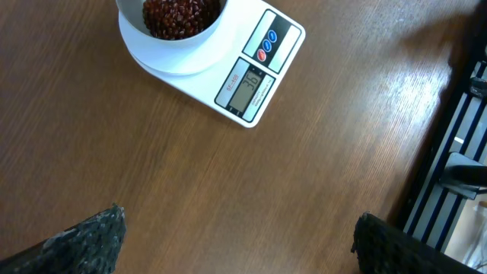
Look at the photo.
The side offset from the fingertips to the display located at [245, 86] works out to 2 millimetres right.
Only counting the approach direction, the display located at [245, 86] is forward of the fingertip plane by 243 millimetres.
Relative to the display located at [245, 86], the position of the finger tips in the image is lower.
